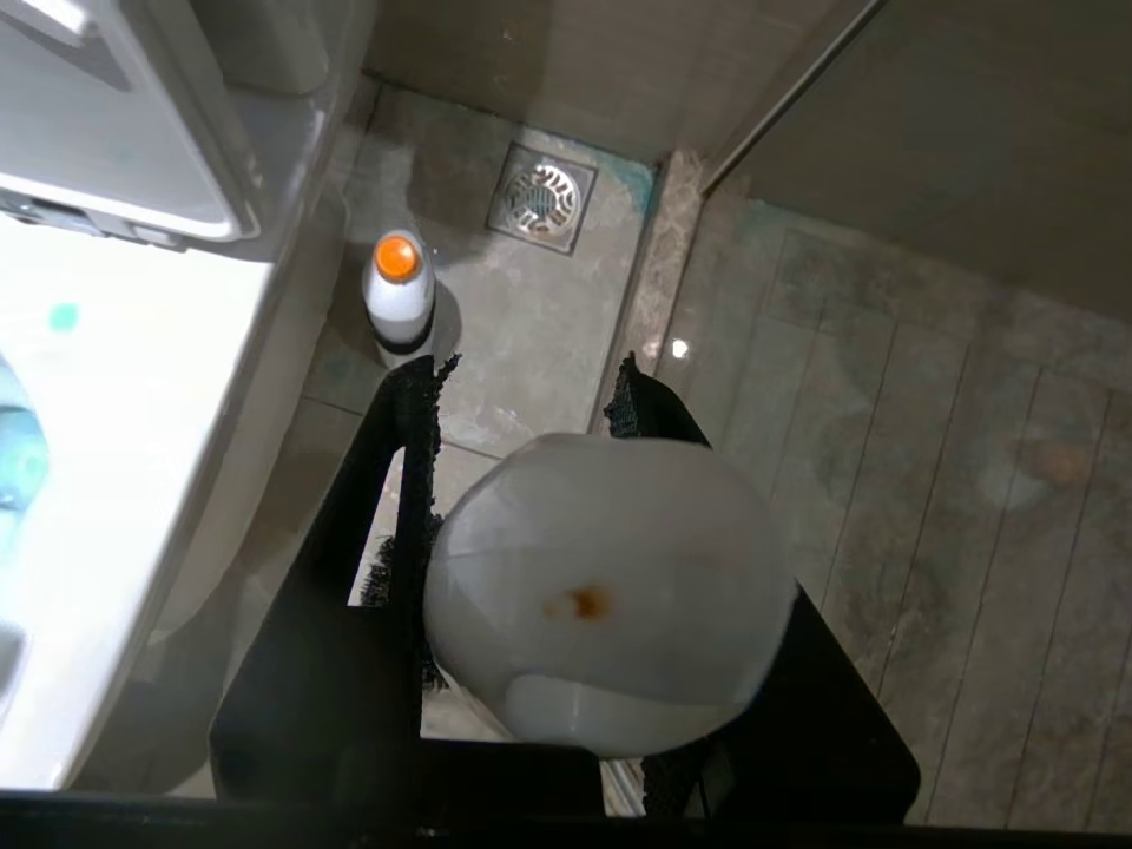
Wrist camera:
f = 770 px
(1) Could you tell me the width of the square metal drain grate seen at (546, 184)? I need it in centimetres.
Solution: about 10.0 cm
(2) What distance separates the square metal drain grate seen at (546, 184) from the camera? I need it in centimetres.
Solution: about 83.9 cm
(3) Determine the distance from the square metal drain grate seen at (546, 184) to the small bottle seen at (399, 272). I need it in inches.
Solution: about 13.7 in
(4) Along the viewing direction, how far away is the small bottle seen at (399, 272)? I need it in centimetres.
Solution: about 55.9 cm
